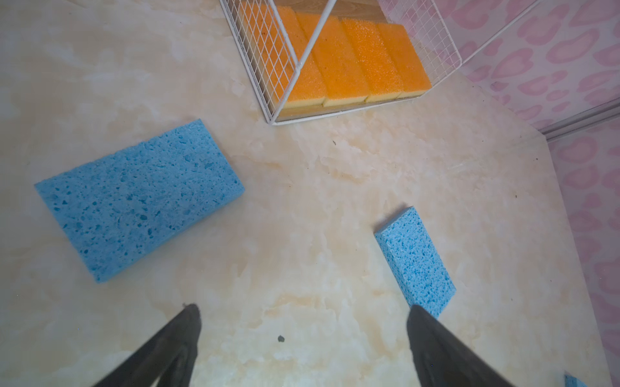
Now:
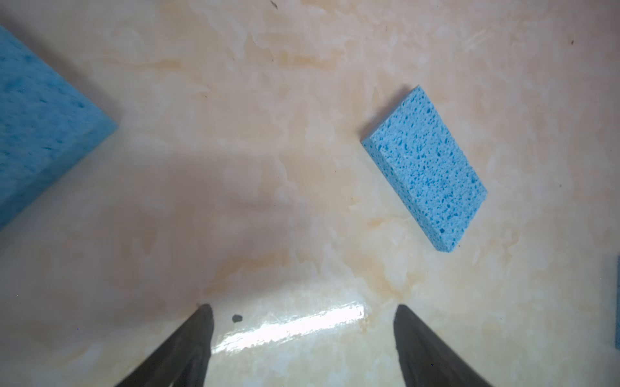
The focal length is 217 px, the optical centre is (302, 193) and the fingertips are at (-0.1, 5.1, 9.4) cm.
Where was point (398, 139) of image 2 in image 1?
[398, 238]
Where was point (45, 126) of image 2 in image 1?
[216, 189]
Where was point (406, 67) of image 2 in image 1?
[405, 191]
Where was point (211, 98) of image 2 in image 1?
[292, 188]
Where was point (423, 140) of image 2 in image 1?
[414, 242]
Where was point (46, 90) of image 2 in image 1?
[222, 171]
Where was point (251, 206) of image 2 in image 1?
[303, 260]
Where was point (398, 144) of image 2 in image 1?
[398, 241]
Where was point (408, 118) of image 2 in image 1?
[405, 226]
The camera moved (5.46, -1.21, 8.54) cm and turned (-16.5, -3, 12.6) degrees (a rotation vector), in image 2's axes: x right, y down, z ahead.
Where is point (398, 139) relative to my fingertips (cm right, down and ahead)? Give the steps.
In image 1: (398, 238)
Lens distortion: small
With the camera's turn undone = (398, 238) rotated by (16.5, 3, -12.6) degrees = (412, 152)
Disparity in x = 412 - 398 = 14 px
Pixels from centre = 412 - 302 = 110 px
Depth = (focal length · move right - pixels from centre · move ahead) / disparity = (217 · 5.46 - 110 · 8.54) / 14 = (1184.82 - 939.4) / 14 = 245.42 / 14 = 17.5 cm
Right of the camera ≈ 7.7 cm
Down from the camera ≈ -4.1 cm
Offset = (right, down, depth) - fingertips = (7.7, -4.1, 17.5) - (-0.1, 5.1, 9.4) = (7.8, -9.2, 8.1) cm
Between the fingers? no
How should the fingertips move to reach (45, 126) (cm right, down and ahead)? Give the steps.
In image 1: (216, 189)
Lens distortion: small
With the camera's turn undone = (216, 189) rotated by (16.5, 3, -12.6) degrees = (220, 144)
Disparity in x = 220 - 45 = 175 px
Pixels from centre = 220 - 302 = -82 px
Depth = (focal length · move right - pixels from centre · move ahead) / disparity = (217 · 5.46 - (-82) · 8.54) / 175 = (1184.82 - (-700.28)) / 175 = 1885.1 / 175 = 10.8 cm
Right of the camera ≈ -12.8 cm
Down from the camera ≈ -3.1 cm
Offset = (right, down, depth) - fingertips = (-12.8, -3.1, 10.8) - (-0.1, 5.1, 9.4) = (-12.7, -8.2, 1.4) cm
Between the fingers? no
